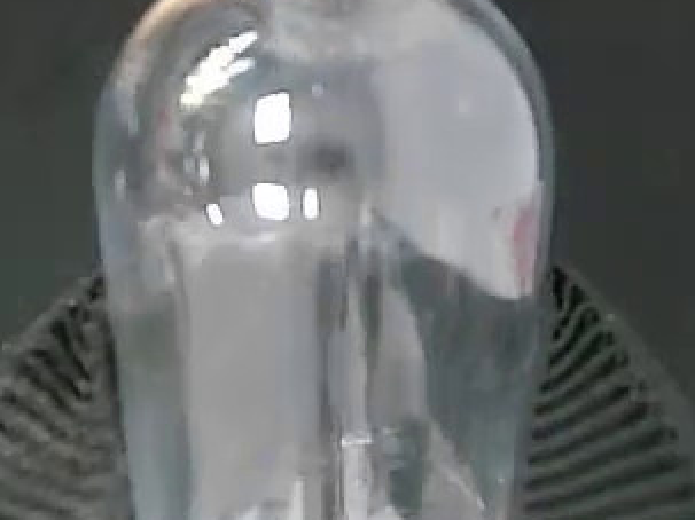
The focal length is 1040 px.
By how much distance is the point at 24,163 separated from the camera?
239 mm

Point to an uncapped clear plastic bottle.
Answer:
(331,221)

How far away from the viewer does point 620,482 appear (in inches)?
3.70

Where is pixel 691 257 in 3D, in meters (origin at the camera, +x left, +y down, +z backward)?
(-0.090, -0.001, -0.272)

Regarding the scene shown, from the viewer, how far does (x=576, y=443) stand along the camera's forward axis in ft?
0.325

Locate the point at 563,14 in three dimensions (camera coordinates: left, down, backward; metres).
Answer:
(-0.055, -0.062, -0.260)

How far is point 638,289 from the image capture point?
0.270 metres

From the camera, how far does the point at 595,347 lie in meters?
0.110

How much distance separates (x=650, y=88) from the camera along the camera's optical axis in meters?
0.266

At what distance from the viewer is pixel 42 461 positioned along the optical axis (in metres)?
0.100

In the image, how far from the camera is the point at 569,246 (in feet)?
0.872
